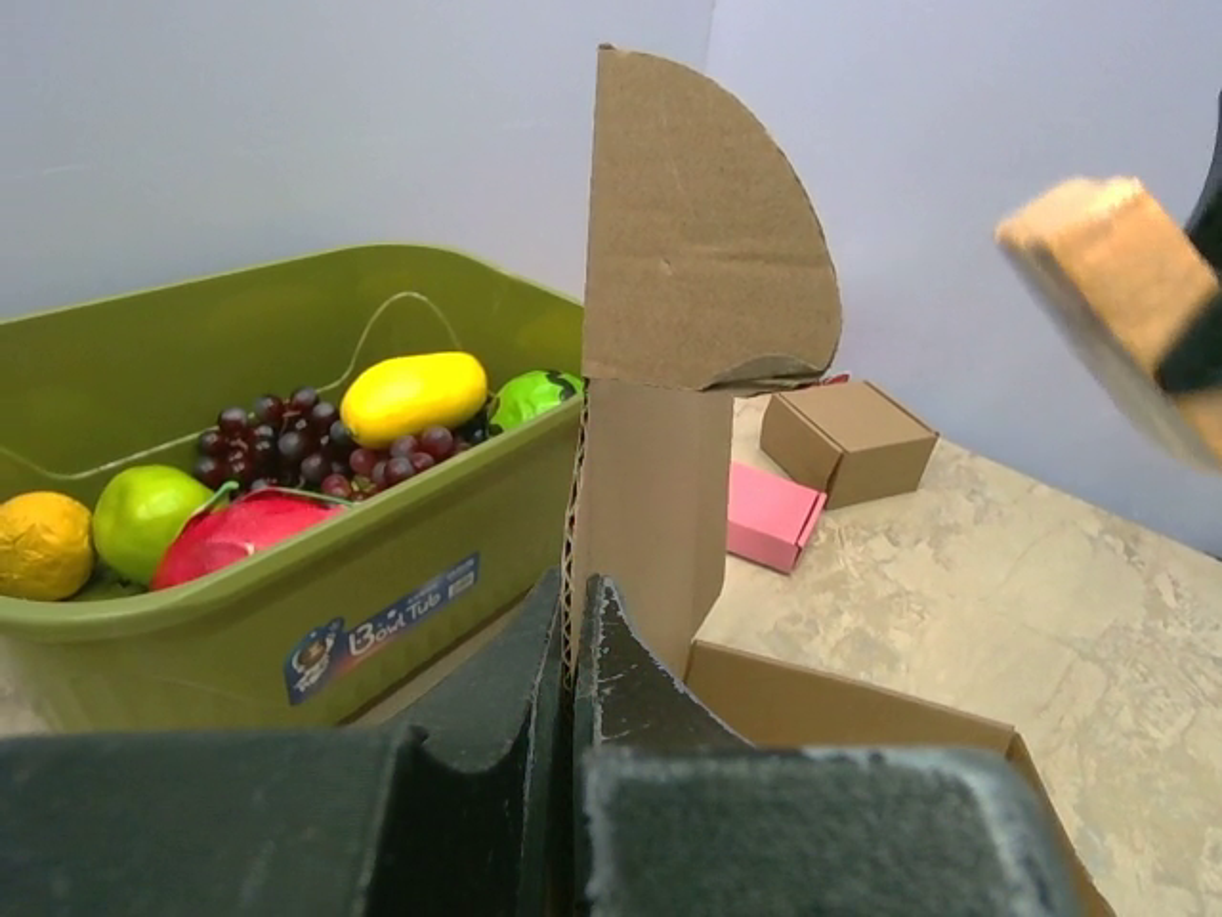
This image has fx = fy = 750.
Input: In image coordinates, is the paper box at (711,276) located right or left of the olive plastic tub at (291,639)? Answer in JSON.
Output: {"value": "right"}
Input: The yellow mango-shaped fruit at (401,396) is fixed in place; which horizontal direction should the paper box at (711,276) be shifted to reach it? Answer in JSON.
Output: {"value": "left"}
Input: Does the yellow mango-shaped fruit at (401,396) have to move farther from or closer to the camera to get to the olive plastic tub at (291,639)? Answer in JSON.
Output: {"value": "closer"}
